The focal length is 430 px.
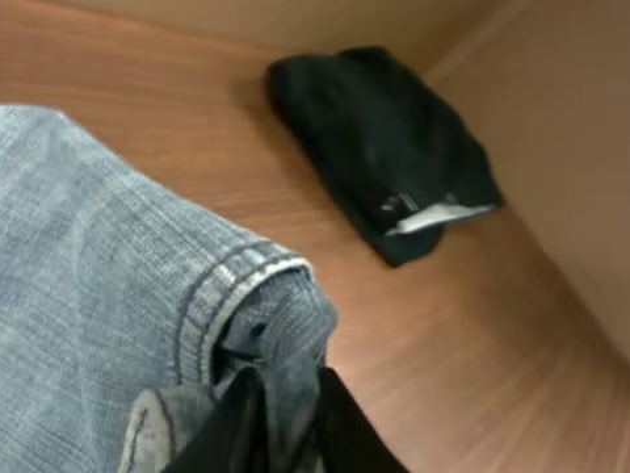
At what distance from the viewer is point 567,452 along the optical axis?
1.449 ft

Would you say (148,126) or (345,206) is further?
(345,206)

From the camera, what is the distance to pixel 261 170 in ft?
1.28

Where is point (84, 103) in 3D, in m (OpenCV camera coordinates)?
(-0.172, -0.099, 0.307)

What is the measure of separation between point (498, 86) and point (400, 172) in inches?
18.03

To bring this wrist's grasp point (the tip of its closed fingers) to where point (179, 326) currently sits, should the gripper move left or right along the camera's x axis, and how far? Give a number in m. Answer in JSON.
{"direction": "left", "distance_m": 0.025}

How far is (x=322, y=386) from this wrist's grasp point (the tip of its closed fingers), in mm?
16

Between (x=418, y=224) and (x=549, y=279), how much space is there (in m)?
0.35

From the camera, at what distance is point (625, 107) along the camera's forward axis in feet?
2.12

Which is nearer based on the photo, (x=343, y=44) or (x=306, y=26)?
(x=306, y=26)

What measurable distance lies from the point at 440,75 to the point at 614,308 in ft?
1.60

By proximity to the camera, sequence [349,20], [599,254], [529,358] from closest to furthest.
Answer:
1. [529,358]
2. [349,20]
3. [599,254]

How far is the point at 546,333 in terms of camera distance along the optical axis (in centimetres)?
55.7

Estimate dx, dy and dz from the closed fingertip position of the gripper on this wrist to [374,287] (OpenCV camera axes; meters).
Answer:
(0.061, 0.013, 0.303)

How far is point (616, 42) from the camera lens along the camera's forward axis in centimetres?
64.6

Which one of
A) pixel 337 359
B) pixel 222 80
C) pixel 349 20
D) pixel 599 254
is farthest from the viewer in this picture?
pixel 599 254

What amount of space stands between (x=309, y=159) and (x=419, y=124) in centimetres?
13.3

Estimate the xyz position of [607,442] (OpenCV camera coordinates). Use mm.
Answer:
(333, 235, 500)

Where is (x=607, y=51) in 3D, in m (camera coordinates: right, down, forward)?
(0.434, -0.275, 0.654)

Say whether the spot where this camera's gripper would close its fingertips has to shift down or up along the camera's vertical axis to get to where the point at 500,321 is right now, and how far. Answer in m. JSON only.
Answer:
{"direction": "down", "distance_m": 0.064}

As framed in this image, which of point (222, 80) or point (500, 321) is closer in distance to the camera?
point (222, 80)

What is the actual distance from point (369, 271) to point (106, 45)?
0.31 meters

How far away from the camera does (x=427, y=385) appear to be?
1.209 feet

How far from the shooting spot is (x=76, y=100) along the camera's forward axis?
0.998 feet

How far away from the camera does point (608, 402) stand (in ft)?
1.83

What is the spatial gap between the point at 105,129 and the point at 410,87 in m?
0.35

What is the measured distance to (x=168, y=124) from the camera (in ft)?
1.15
